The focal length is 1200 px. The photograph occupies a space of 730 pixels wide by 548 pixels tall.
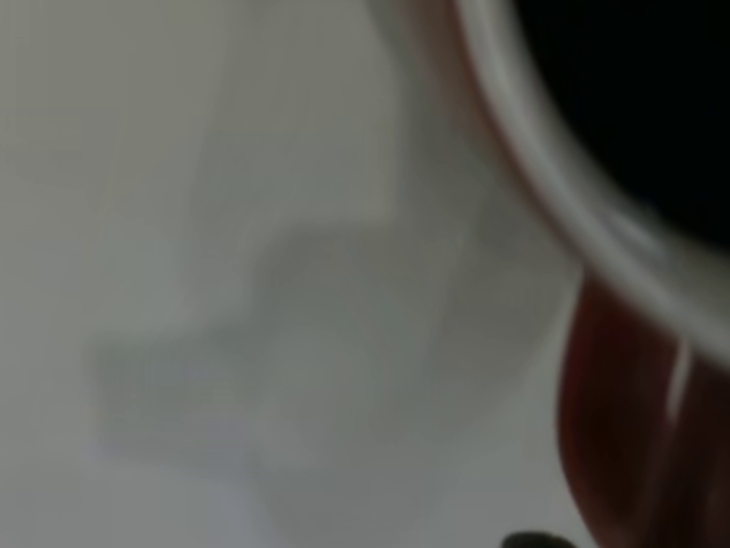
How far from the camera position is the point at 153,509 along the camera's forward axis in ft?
0.743

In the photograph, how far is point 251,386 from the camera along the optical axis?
0.216 meters

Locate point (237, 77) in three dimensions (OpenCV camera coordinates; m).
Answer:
(-0.021, -0.032, 0.198)

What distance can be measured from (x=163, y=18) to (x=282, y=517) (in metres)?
0.094

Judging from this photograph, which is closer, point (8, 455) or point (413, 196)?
point (413, 196)

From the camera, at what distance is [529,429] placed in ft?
0.703

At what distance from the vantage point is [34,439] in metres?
0.224

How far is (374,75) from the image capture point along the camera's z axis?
0.196 metres

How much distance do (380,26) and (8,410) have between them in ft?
0.324

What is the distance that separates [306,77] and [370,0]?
1.6 cm

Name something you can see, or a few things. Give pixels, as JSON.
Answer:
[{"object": "coffee", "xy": [684, 22]}, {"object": "handle", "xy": [684, 492]}]

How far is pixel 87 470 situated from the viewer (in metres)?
0.225

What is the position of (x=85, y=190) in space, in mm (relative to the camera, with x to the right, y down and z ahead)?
(-48, -14, 207)

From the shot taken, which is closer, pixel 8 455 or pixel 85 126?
pixel 85 126

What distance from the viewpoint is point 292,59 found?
0.645 ft

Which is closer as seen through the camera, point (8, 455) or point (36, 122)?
point (36, 122)

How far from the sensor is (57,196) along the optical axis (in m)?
0.207

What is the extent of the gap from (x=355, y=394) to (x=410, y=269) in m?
0.026
